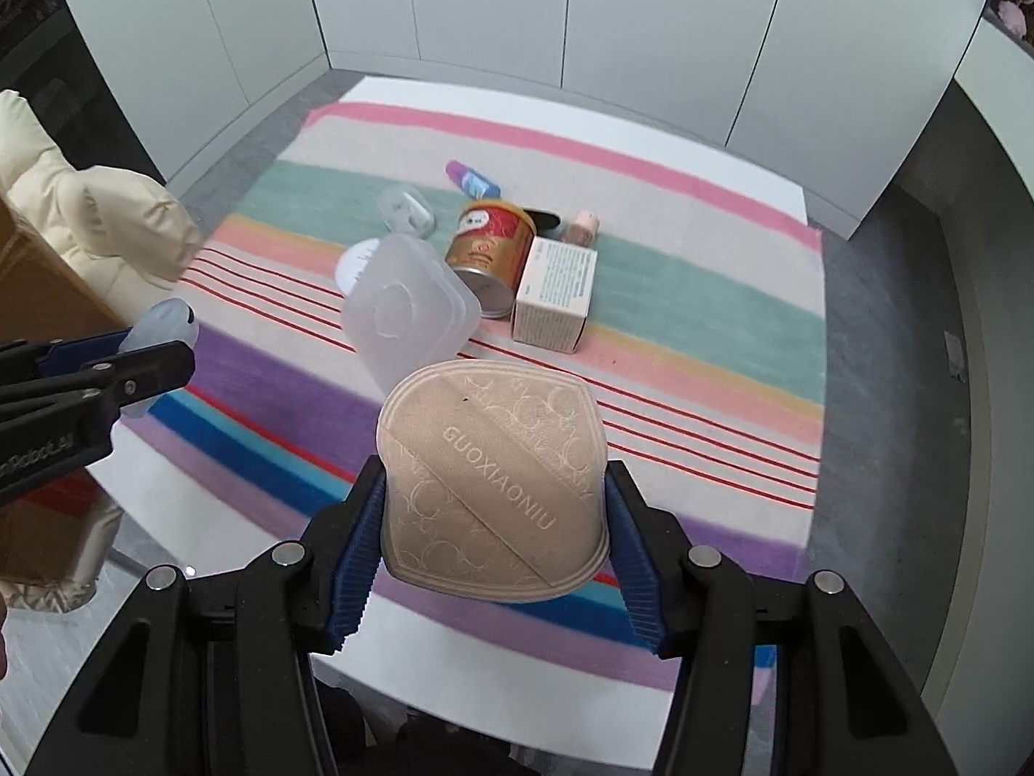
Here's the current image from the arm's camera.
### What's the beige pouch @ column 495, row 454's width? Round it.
2 in

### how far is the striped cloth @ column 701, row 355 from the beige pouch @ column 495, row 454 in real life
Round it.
10 in

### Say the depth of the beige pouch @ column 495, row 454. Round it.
4 in

